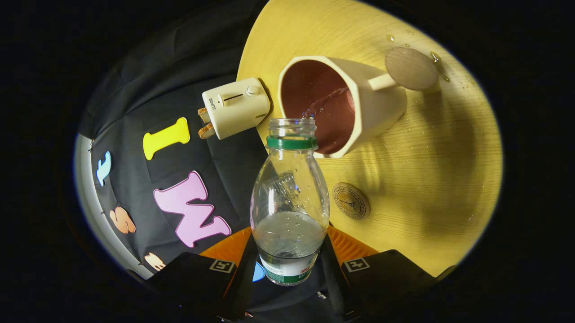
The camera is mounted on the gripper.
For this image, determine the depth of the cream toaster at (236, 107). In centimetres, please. 29.5 cm
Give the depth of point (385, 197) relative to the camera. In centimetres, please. 18.6 cm
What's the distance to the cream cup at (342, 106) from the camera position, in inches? 5.4 in
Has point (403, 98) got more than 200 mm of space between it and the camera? No
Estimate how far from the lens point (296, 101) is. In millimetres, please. 112 mm
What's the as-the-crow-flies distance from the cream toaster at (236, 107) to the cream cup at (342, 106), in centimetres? 25.3 cm
